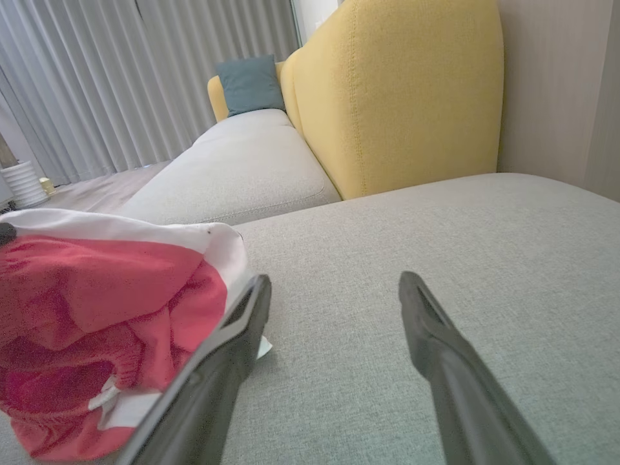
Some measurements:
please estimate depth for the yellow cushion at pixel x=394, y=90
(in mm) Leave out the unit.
553
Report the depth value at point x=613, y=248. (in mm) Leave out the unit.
259
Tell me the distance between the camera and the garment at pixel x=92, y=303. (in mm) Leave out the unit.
193
